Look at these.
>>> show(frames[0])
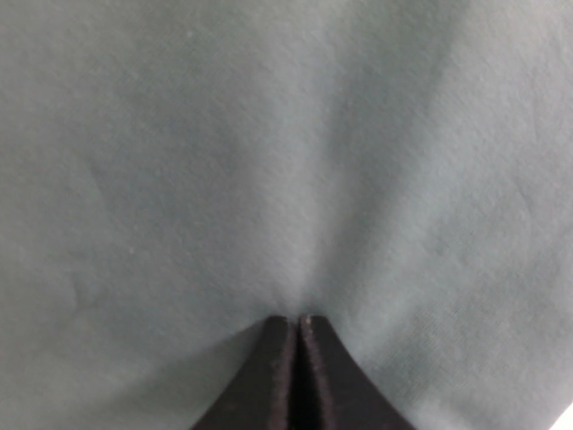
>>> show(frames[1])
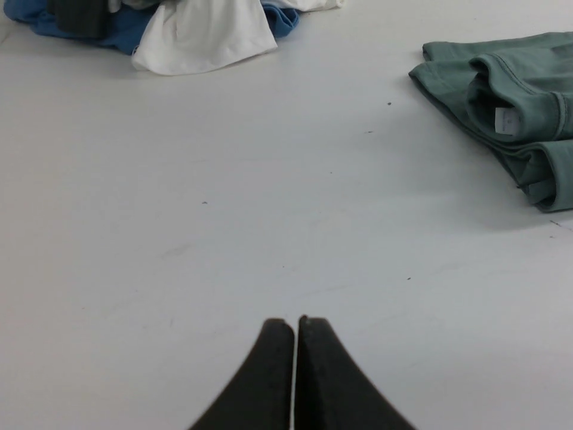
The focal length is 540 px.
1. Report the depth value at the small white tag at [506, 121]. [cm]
36.5
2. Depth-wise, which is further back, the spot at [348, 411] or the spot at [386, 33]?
spot at [386, 33]
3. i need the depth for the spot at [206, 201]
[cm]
38.1
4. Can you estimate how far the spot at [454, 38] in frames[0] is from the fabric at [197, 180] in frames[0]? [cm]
5.5
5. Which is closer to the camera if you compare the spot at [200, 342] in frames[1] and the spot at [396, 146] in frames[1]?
spot at [200, 342] in frames[1]
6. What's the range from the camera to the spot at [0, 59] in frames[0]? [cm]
9.0
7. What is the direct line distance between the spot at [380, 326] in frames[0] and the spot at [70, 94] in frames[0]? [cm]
7.6
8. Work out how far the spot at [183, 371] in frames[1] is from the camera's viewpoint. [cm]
27.3
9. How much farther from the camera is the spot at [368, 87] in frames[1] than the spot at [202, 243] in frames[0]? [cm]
38.5
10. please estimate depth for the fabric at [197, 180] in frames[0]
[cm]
10.2
